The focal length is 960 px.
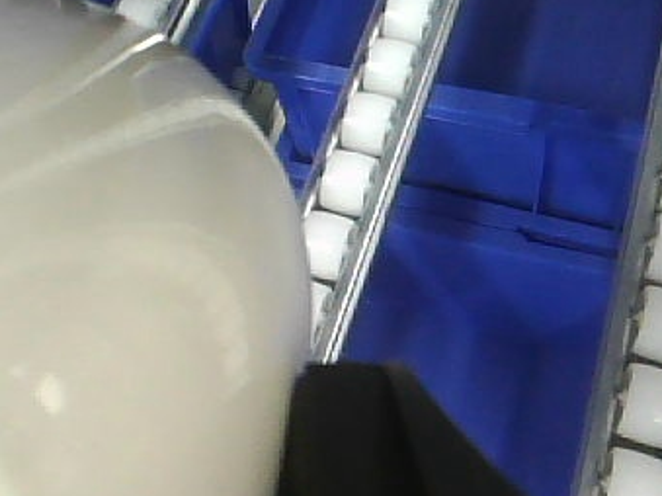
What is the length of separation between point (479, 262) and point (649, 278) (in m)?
0.43

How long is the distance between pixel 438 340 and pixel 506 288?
79 mm

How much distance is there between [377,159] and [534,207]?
40.6cm

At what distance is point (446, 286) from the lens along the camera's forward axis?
923 millimetres

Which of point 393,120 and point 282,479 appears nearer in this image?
point 282,479

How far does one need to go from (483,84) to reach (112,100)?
2.829 ft

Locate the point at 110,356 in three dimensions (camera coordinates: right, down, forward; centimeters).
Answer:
(-1.8, 0.9, 7.9)

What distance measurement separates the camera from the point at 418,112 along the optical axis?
0.51 meters

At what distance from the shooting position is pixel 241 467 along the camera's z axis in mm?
94

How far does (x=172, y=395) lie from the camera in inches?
3.34

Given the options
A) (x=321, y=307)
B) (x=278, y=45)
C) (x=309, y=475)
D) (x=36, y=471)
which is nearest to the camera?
(x=36, y=471)

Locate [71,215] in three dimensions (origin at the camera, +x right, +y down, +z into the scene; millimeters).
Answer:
(-23, -3, 83)

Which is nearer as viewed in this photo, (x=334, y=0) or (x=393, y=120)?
(x=393, y=120)

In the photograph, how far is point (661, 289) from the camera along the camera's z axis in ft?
1.40

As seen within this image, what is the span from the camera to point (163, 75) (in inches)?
4.53

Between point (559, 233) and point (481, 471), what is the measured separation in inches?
30.90

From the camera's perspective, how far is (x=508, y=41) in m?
0.95

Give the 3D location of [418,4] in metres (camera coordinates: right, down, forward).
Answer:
(0.048, -0.132, 0.523)

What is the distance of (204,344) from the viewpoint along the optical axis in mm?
91

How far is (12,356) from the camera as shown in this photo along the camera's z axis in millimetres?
71

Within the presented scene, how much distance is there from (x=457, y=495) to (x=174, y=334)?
0.096ft

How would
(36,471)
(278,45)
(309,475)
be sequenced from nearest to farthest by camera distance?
(36,471) → (309,475) → (278,45)

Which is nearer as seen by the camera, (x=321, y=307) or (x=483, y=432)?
(x=321, y=307)
